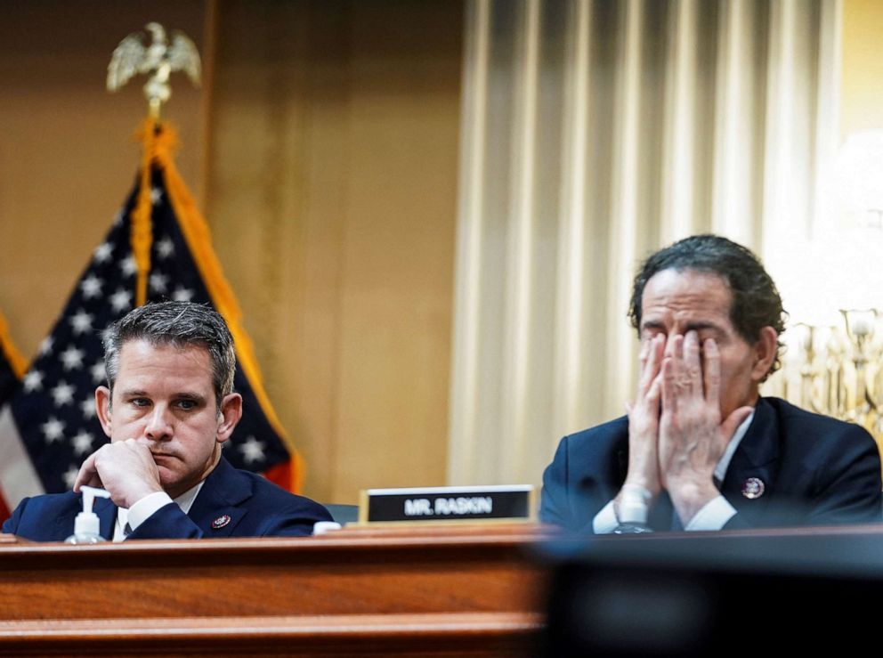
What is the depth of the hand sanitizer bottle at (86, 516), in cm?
446.5
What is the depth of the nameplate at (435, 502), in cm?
368.4
